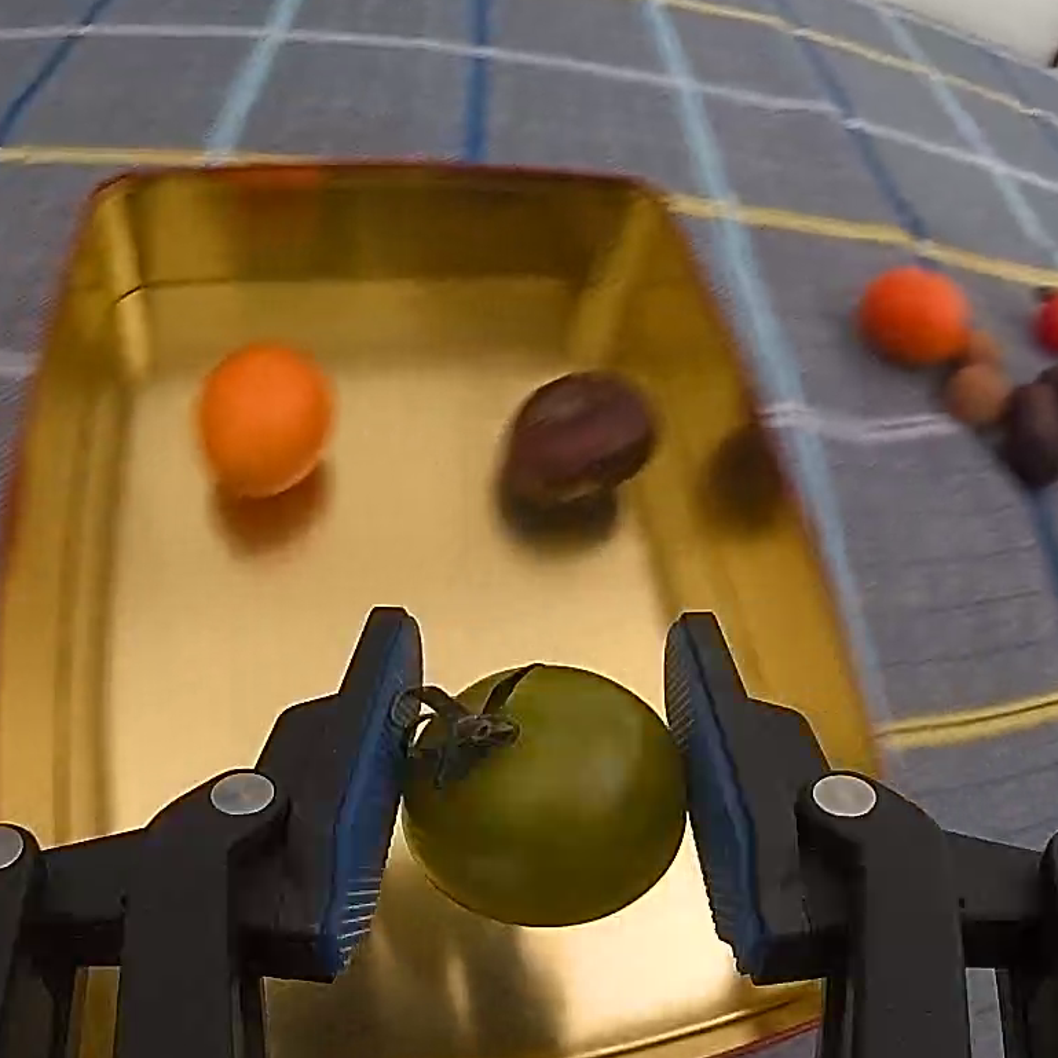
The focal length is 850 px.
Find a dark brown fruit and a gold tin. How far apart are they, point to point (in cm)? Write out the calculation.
Dark brown fruit: pixel (575, 439), depth: about 22.0 cm
Gold tin: pixel (123, 529), depth: about 20.5 cm
Gap across the image: about 12.3 cm
Depth gap = 22.0 - 20.5 = 1.5 cm
Straight-line distance = sqrt(gap across the image^2 + depth gap^2) = sqrt(12.3^2 + 1.5^2) = 12.4 cm
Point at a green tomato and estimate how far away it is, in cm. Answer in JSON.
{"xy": [548, 797], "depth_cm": 9.3}
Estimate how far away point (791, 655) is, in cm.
19.3
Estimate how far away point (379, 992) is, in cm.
15.1
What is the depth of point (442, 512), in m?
0.231
